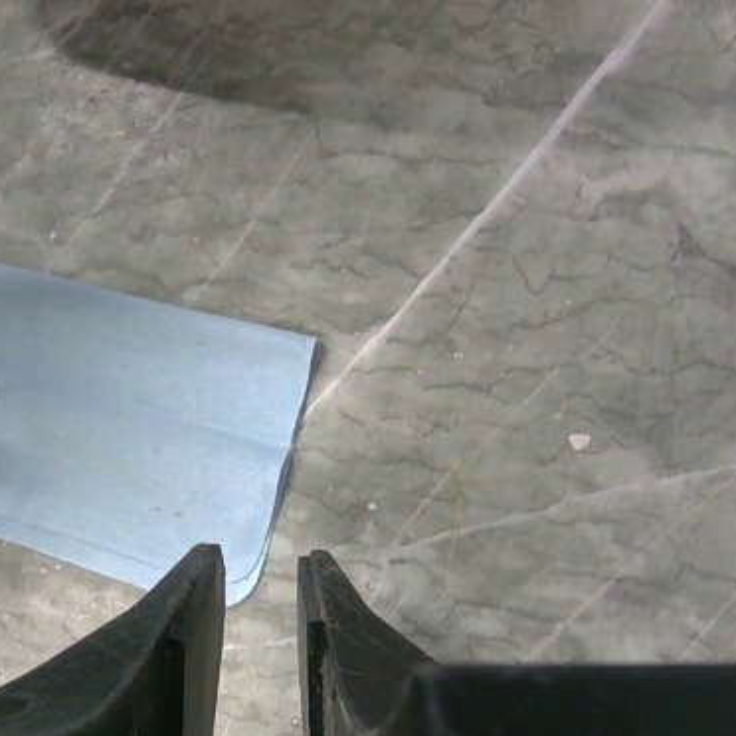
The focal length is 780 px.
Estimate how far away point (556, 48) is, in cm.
16.8
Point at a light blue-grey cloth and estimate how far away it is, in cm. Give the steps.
Location: (105, 430)
Edges: (2, 539), (67, 282)
Span in the image = √((67 - 2)² + (539 - 282)²) = 265 px
Physical span ≈ 6.7 cm
Depth = focal length × physical span / span in the image = 780 × 6.7 / 265 = 19.7 cm
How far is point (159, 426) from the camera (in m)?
0.189
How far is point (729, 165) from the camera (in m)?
0.162
